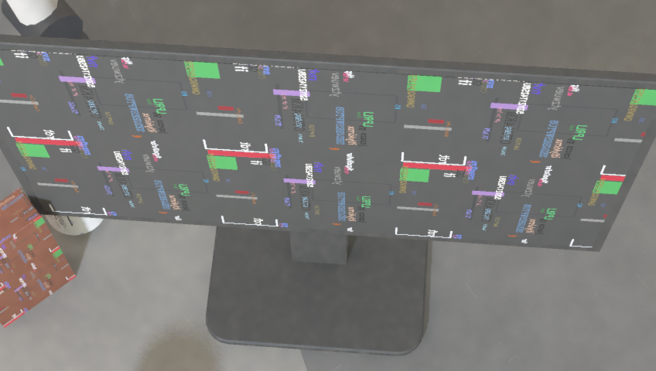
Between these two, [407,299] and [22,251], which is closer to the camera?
[22,251]

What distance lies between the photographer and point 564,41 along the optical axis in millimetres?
1444

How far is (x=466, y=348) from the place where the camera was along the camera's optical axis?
4.275 ft

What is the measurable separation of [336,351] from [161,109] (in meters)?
0.389

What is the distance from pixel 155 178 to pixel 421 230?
0.820 feet

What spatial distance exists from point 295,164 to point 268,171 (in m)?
0.030

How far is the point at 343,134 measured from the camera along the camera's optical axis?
1.032m

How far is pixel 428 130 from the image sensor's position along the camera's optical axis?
3.321 ft

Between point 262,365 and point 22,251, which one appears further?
point 262,365

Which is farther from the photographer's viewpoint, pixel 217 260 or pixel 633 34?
pixel 633 34

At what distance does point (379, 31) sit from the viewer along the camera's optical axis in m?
1.453

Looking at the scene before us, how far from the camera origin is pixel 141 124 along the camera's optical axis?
1044 mm

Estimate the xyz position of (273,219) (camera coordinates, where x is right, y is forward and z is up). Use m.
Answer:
(-0.051, 1.208, -0.032)

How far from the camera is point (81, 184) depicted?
1166mm

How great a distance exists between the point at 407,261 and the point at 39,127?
17.08 inches

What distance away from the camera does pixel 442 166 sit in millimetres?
1071

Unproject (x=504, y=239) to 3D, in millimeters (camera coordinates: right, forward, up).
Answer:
(164, 1208, -51)
